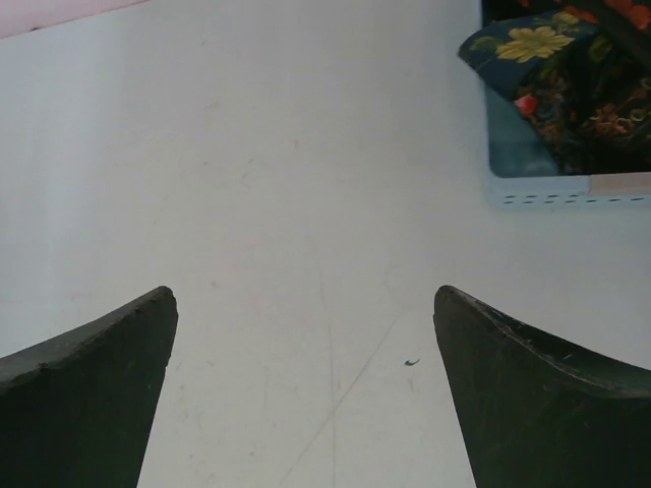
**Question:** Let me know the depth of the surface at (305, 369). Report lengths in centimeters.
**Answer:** 39.1 centimetres.

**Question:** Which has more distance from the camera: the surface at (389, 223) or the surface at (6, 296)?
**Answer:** The surface at (6, 296).

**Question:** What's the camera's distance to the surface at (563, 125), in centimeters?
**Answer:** 36.3 centimetres.

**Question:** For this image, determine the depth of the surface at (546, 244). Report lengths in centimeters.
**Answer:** 36.6 centimetres.

